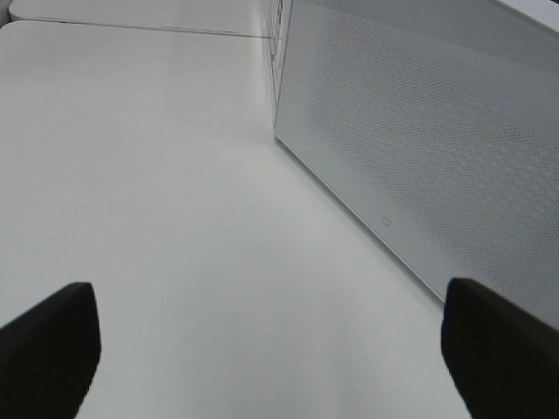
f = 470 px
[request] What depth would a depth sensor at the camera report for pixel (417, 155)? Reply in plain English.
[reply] Estimated at 37.3 cm.
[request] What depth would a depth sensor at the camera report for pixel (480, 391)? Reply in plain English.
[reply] Estimated at 10.7 cm.
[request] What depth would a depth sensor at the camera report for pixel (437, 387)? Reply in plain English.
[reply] Estimated at 37.4 cm.
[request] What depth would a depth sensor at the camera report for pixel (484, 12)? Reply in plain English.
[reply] Estimated at 28.3 cm.
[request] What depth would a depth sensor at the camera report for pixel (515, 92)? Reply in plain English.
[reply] Estimated at 28.8 cm.
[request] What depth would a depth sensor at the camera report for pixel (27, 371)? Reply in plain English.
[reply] Estimated at 8.8 cm.
